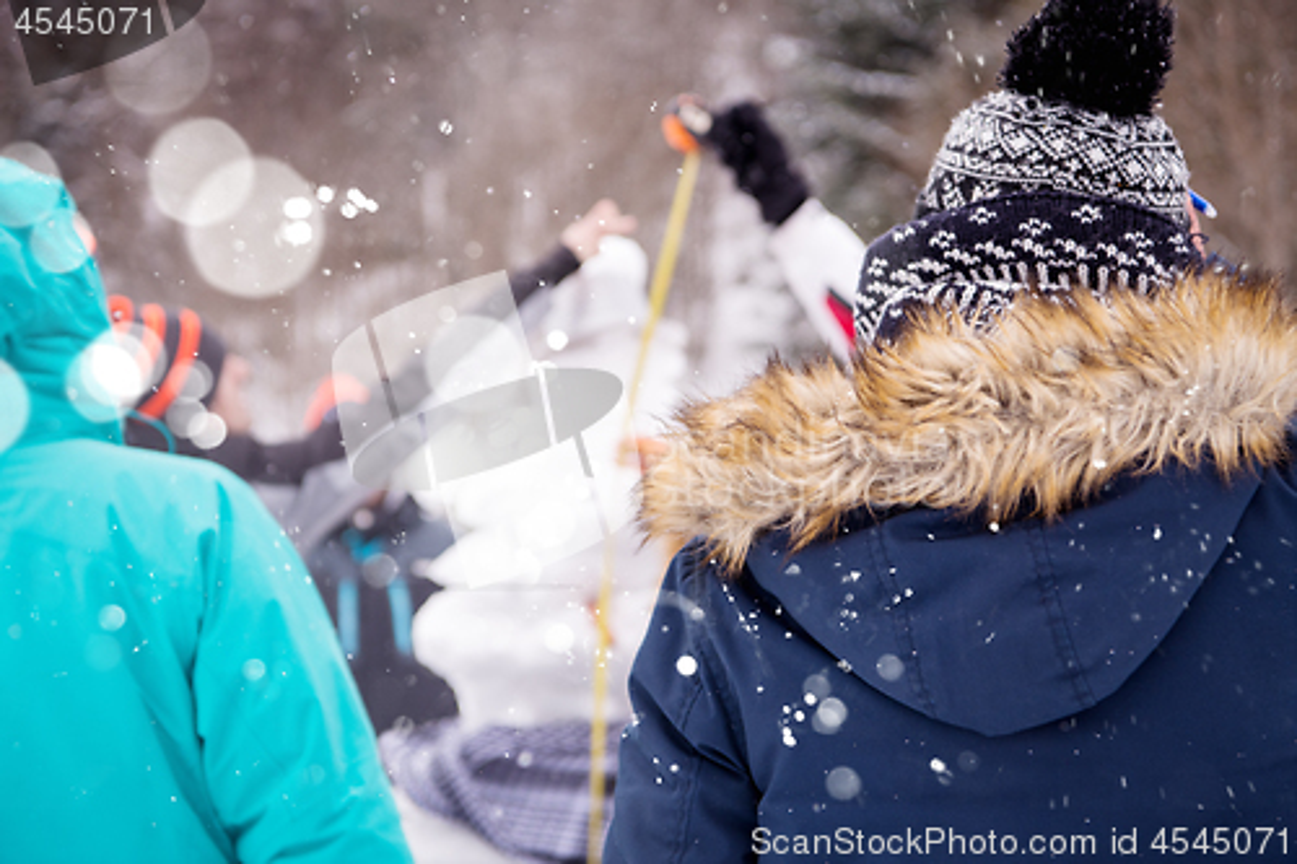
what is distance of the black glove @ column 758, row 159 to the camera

Estimated at 55 inches.

